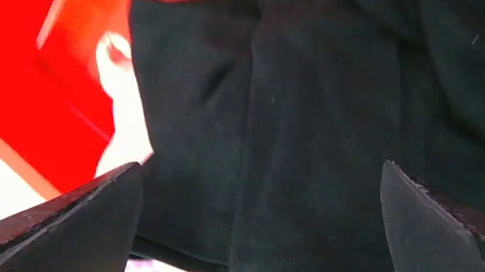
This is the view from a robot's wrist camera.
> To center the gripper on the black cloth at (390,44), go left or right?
right
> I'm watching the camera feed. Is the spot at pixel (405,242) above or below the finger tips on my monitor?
below
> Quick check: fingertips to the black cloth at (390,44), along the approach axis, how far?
7.5 cm
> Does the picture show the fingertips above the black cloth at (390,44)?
no
